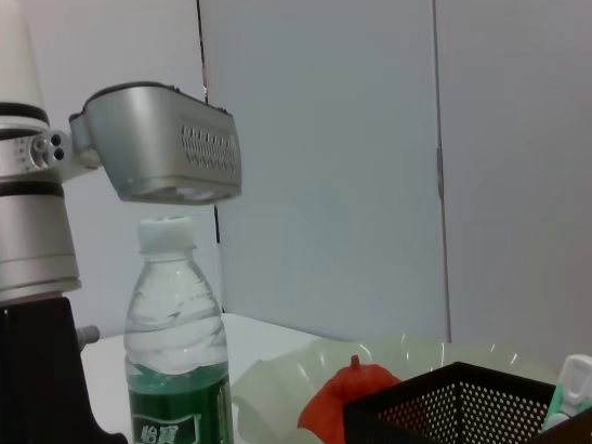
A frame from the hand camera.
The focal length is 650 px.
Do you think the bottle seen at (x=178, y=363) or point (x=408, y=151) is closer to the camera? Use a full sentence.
Looking at the bottle seen at (x=178, y=363) and point (x=408, y=151), what sits nearer the lens is the bottle seen at (x=178, y=363).

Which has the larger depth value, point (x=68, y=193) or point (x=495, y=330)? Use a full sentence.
Of point (x=68, y=193) and point (x=495, y=330), the camera is farther from point (x=68, y=193).

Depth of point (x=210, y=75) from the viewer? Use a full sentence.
Point (x=210, y=75) is at a depth of 35.6 inches.

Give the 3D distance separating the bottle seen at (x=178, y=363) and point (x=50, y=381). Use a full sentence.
As the crow flies, the bottle seen at (x=178, y=363) to point (x=50, y=381) is 5.0 inches.

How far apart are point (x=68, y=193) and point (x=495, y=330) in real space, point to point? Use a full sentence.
The estimated distance from point (x=495, y=330) to point (x=68, y=193) is 21.2 inches.

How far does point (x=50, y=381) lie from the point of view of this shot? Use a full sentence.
The estimated depth of point (x=50, y=381) from the camera is 9.7 inches.

